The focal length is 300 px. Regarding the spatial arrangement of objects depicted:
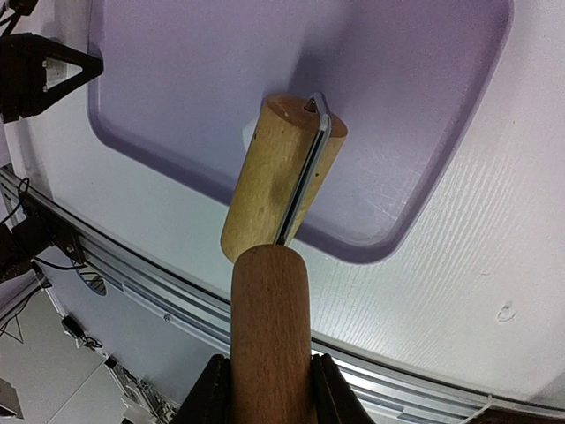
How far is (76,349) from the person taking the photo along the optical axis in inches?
51.87

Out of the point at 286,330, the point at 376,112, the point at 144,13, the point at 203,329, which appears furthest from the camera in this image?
the point at 203,329

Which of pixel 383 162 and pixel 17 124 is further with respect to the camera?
pixel 17 124

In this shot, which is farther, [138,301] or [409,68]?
[138,301]

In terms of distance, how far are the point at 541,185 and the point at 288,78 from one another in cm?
18.2

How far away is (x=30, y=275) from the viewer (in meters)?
0.580

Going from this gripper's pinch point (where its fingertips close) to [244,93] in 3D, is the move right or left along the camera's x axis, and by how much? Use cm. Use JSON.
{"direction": "left", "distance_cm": 2.4}

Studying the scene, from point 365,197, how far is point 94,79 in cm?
27.1

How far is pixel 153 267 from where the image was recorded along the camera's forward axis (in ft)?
1.142

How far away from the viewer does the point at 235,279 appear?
10.2 centimetres

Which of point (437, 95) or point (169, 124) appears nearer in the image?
point (437, 95)

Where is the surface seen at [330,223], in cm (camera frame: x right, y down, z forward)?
(4.0, 0.8, 22.3)

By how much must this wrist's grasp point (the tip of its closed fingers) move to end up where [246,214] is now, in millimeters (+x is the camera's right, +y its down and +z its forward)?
(-17, -50, 53)

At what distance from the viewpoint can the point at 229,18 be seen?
0.571ft

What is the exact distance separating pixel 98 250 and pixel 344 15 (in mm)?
414

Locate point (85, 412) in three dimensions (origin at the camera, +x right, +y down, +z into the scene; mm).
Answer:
(-1084, 1131, 1232)

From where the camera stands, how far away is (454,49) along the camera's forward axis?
0.440ft

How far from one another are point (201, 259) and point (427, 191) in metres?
0.224

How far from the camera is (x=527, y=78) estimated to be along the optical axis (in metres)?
0.121

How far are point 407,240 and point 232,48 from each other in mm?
182

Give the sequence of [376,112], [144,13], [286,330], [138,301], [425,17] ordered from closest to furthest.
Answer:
[286,330] → [425,17] → [376,112] → [144,13] → [138,301]

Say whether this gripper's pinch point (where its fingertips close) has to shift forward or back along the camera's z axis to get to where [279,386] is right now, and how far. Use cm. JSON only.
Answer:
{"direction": "back", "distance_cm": 2.1}

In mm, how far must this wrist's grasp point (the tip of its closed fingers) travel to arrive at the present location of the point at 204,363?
382

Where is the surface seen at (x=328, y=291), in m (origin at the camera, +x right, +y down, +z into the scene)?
(0.046, 0.070, 0.259)

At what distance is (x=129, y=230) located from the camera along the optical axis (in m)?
0.340

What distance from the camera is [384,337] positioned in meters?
0.262
